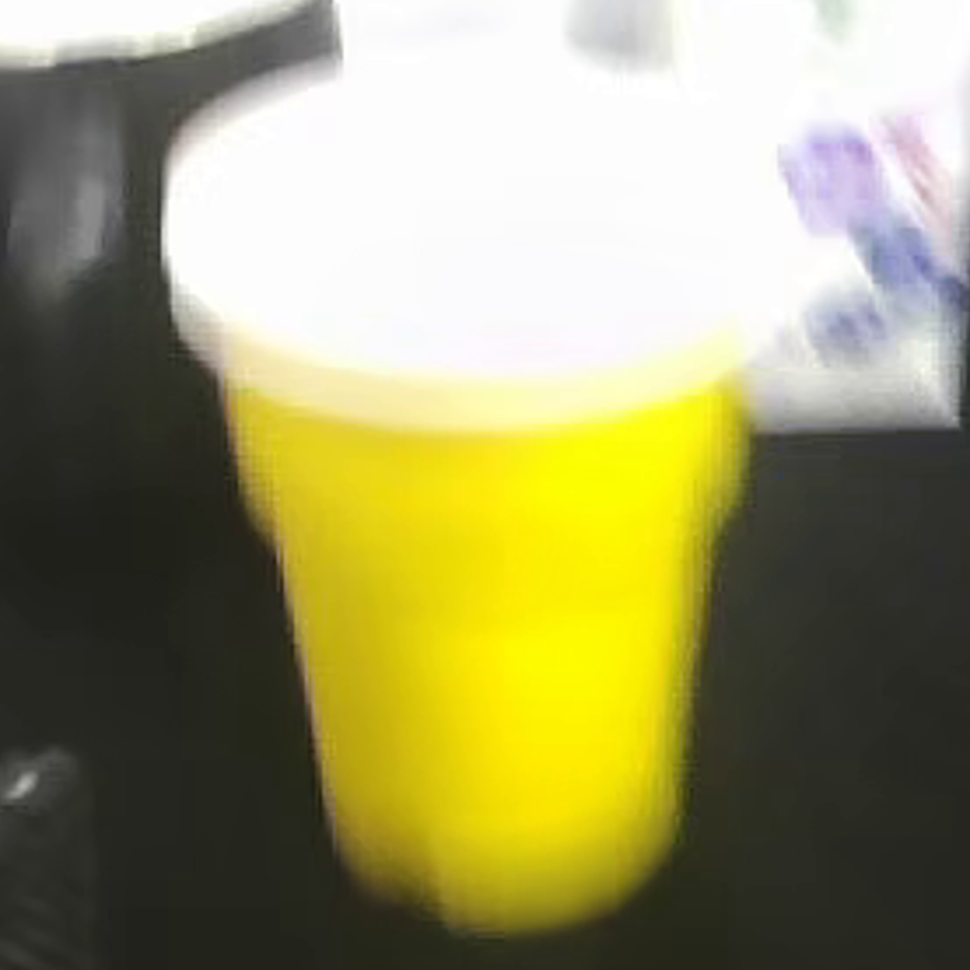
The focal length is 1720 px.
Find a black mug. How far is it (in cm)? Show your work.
Location: (8, 306)
Endpoints: (77, 47), (122, 559)
Size in the image = √((122 − 77)² + (559 − 47)²) = 514 px
Physical size ≈ 8.0 cm
Distance = focal length × physical size ÷ size in the image = 1720 × 8.0 ÷ 514 = 26.8 cm
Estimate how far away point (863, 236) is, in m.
0.294
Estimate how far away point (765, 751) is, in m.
0.230
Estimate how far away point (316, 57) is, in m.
0.278
